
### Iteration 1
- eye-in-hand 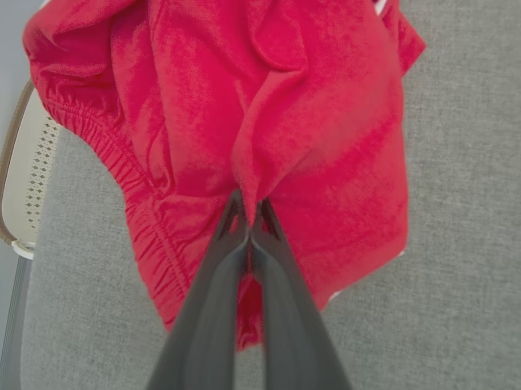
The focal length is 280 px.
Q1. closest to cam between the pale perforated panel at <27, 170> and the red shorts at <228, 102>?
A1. red shorts

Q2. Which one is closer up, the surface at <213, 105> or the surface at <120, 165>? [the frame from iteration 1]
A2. surface at <213, 105>


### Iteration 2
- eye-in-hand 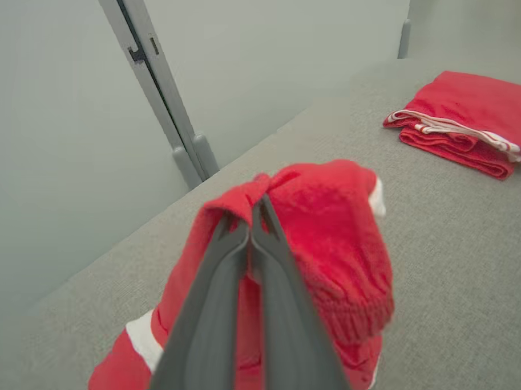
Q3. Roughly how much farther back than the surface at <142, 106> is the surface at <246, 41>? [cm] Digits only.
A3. 10.0


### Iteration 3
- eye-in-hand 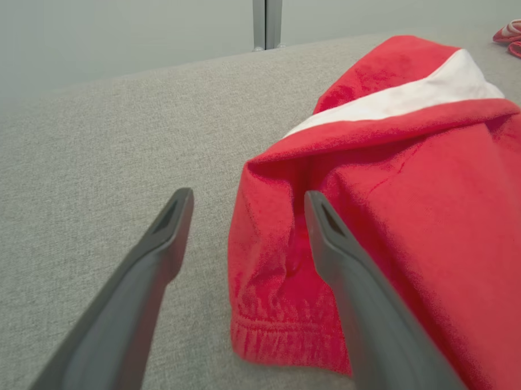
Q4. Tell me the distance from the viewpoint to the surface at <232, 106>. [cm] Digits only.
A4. 25.9

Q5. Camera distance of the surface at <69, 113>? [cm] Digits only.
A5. 26.5


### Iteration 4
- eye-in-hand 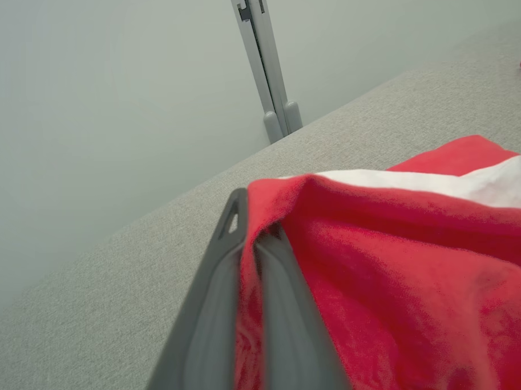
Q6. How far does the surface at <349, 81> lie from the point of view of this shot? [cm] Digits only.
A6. 81.9

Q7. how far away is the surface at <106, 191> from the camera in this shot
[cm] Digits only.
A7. 65.0


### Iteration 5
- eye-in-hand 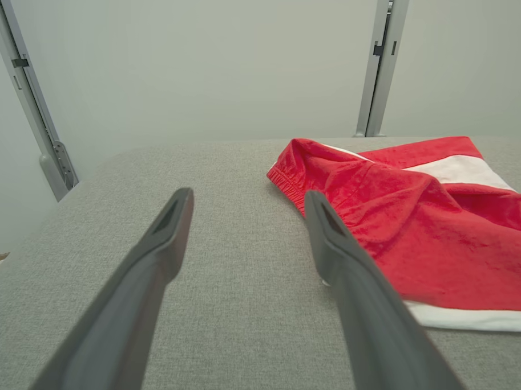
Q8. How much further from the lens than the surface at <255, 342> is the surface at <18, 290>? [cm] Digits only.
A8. 3.4

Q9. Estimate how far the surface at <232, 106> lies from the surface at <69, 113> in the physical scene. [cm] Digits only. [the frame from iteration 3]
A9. 16.8

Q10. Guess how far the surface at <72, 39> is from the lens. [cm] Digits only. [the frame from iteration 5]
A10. 69.8

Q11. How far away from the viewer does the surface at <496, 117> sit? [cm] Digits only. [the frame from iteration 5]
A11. 88.0

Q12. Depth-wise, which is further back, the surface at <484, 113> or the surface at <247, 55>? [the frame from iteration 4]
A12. surface at <247, 55>

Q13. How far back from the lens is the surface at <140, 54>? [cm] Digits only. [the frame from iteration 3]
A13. 62.7

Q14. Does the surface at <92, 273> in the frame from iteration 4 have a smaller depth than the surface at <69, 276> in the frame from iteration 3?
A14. nope

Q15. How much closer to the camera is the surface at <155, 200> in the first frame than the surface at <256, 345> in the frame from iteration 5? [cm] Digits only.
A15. 7.3

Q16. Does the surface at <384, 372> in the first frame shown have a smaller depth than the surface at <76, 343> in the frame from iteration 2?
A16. yep

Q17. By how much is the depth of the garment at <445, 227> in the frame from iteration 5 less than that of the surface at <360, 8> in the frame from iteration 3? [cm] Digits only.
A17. 49.7

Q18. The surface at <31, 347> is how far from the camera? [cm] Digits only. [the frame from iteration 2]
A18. 28.5

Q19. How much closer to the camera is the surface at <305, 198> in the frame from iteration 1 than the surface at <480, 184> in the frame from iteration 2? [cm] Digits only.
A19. 22.2

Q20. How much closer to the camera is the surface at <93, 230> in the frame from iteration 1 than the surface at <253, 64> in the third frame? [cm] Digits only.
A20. 18.8

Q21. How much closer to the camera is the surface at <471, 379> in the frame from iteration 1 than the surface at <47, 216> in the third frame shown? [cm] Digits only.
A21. 6.1

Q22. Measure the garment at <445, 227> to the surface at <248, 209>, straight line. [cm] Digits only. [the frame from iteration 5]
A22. 19.0

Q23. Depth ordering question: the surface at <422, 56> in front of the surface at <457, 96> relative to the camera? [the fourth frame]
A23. nope

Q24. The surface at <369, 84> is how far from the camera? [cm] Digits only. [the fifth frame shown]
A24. 82.1

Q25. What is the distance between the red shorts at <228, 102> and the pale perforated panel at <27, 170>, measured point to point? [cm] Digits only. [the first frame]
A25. 46.4

